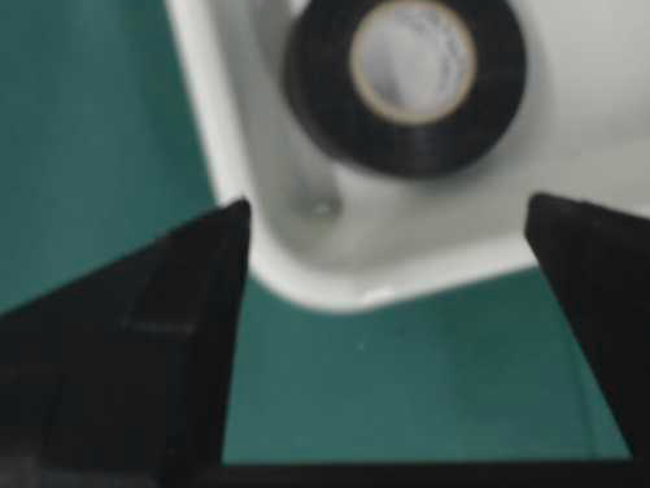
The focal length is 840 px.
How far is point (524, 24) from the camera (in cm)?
27.5
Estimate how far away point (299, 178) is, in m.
0.263
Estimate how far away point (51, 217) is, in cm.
25.6
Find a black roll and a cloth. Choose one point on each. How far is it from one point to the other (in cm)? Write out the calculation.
Black roll: at (405, 60), depth ≈ 26.0 cm
Cloth: at (30, 125), depth ≈ 25.6 cm
Difference in the image plane ≈ 11.6 cm
Depth difference = 26.0 - 25.6 = 0.4 cm
Straight-line distance = √(difference in the image plane² + depth difference²) = √(11.6² + 0.4²) = 11.6 cm
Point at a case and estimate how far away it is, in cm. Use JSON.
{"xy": [212, 60], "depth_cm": 21.9}
